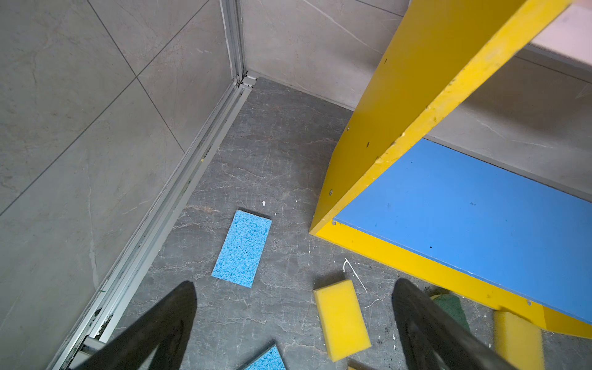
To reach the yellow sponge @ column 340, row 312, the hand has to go right.
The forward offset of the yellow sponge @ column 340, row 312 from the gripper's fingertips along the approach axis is 15.8 centimeters.
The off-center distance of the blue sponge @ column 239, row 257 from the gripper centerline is 10.2 centimeters left.
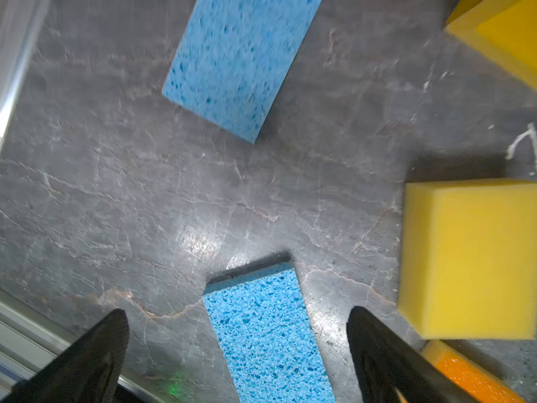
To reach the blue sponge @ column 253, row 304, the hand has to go right.
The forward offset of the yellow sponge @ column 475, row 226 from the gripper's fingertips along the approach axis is 5.6 centimeters.
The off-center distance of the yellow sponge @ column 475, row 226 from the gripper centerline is 15.0 centimeters right.
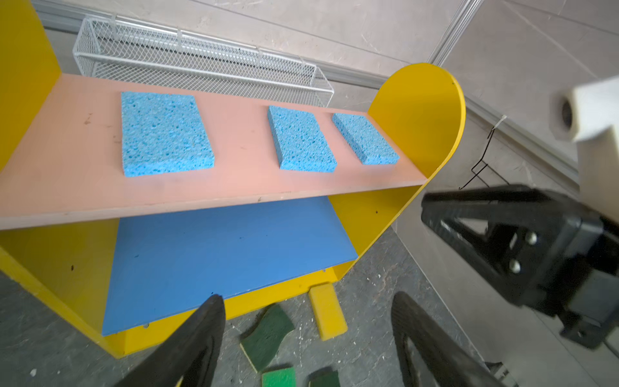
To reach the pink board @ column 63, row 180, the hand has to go left.
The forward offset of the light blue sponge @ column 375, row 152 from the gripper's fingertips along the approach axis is 26.7 centimeters.
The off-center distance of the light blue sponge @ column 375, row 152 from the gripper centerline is 10.9 centimeters right.
